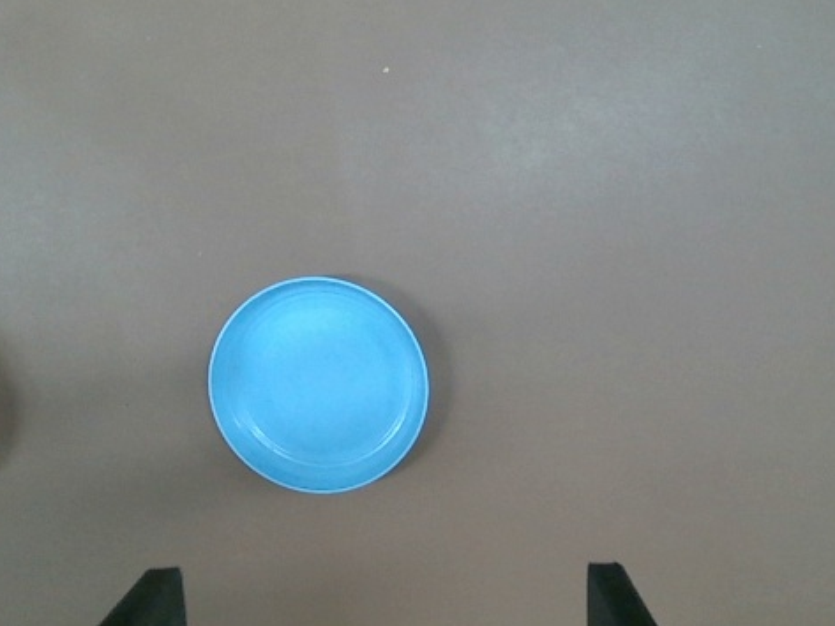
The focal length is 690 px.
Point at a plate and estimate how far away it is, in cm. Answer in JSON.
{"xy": [318, 387], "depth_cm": 62.3}
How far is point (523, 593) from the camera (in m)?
0.651
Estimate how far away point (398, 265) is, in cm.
61.0
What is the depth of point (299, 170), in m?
0.602
